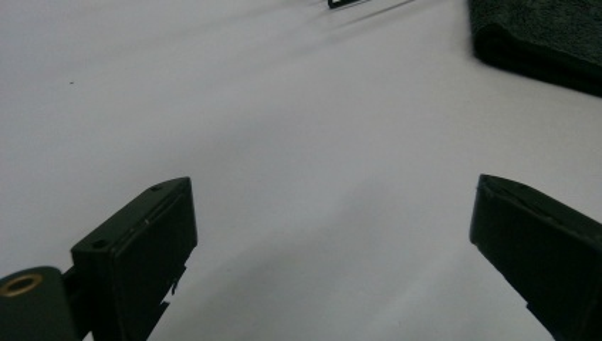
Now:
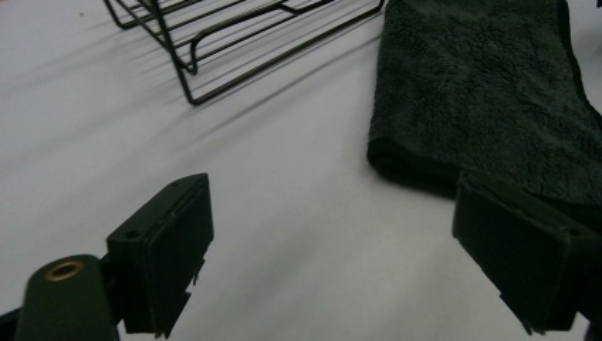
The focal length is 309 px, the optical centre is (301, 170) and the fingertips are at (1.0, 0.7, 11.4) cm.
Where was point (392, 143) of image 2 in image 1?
[499, 26]
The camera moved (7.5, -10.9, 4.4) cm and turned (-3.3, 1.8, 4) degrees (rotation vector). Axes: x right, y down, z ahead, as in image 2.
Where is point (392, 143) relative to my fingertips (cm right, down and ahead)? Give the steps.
Same point in image 1: (499, 26)
Lens distortion: small
Corrected for the turn = (499, 26) rotated by (3.3, -1.8, -4) degrees = (480, -7)
Shift in y = -7 - 143 = -150 px
Pixels from centre = -7 - 170 = -177 px
Depth = (focal length * move down - pixels from centre * move ahead) / shift = (309 * (-10.9) - (-177) * 4.4) / (-150) = (-3368.1 - (-778.8)) / (-150) = -2589.3 / (-150) = 17.3 cm
Right of the camera = (x - centre x) * depth / focal length = (392 - 301) * 17.3 / 309 = 5.1 cm
Down from the camera = (y - centre y) * depth / focal length = (143 - 170) * 17.3 / 309 = -1.5 cm
Offset = (right, down, depth) - fingertips = (5.1, -1.5, 17.3) - (1.0, 0.7, 11.4) = (4.1, -2.2, 5.9) cm
Between the fingers? no
